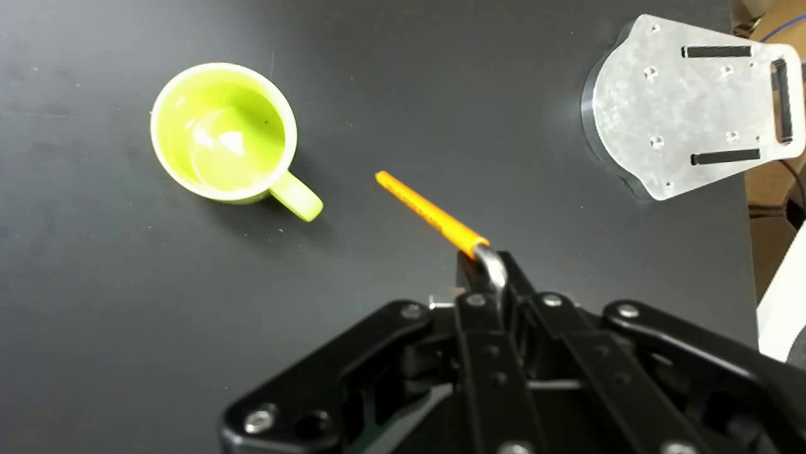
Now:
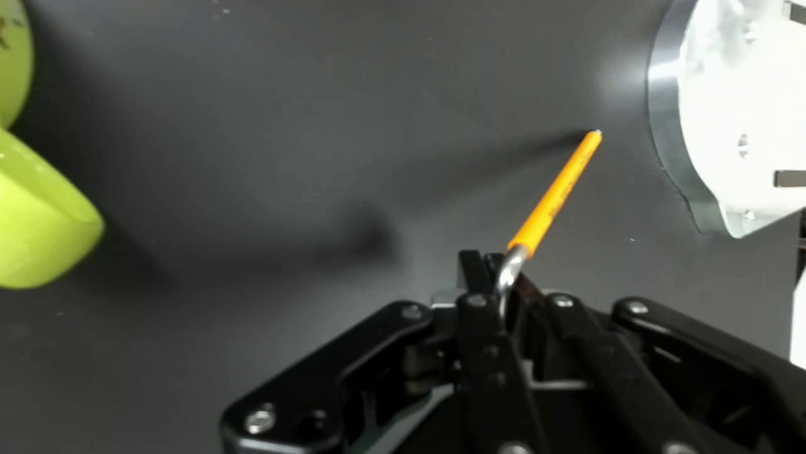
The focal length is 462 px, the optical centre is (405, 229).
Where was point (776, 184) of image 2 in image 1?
[693, 163]
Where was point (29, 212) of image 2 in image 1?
[314, 195]
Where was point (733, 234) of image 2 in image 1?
[657, 199]
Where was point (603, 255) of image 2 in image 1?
[561, 216]
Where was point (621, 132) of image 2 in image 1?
[566, 146]
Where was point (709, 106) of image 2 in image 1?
[622, 122]
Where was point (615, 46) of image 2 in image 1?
[553, 98]
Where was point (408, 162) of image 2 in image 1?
[434, 174]
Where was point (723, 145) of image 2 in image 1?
[639, 143]
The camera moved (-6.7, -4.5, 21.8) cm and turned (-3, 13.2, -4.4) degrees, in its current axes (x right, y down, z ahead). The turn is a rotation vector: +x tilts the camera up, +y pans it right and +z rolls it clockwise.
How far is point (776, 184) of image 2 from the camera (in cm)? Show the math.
Match in image 1: (693, 163)
Lens distortion: small
Corrected for the turn = (693, 163) rotated by (3, -13.2, 4.4) degrees = (568, 163)
Disparity in x = 568 - 776 = -208 px
Pixels from centre = 568 - 405 = 163 px
Depth = (focal length · move right - pixels from centre · move ahead) / disparity = (462 · (-6.7) - 163 · 21.8) / (-208) = (-3095.4 - 3553.4) / (-208) = -6648.8 / (-208) = 32.0 cm
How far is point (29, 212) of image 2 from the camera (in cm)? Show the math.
Match in image 1: (314, 195)
Lens distortion: small
Corrected for the turn = (314, 195) rotated by (3, -13.2, 4.4) degrees = (199, 155)
Disparity in x = 199 - 29 = 170 px
Pixels from centre = 199 - 405 = -206 px
Depth = (focal length · move right - pixels from centre · move ahead) / disparity = (462 · (-6.7) - (-206) · 21.8) / 170 = (-3095.4 - (-4490.8)) / 170 = 1395.4 / 170 = 8.2 cm
